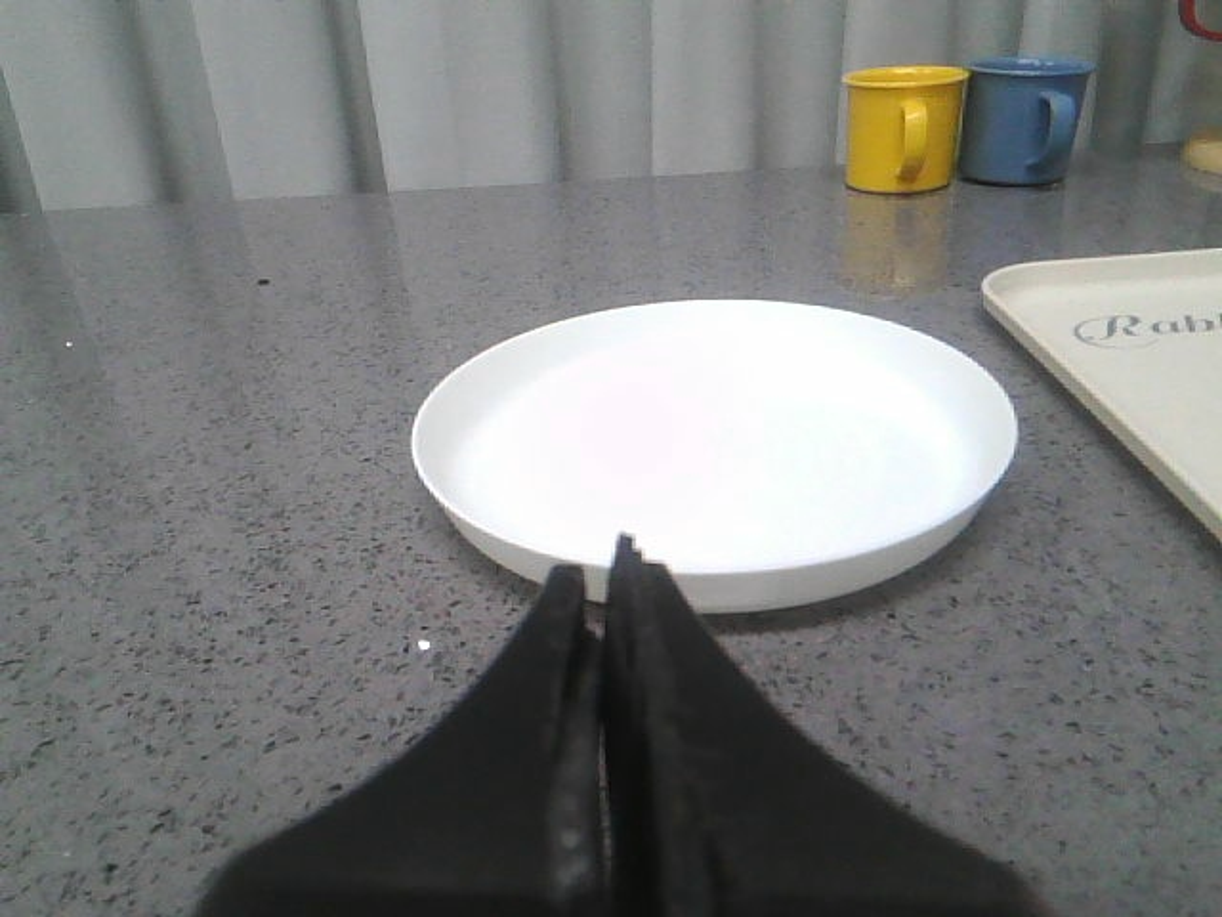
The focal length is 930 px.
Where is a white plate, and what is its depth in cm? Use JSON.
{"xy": [716, 440], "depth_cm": 31.5}
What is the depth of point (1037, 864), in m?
0.166
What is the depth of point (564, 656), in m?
0.093
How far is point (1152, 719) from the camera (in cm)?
19.4
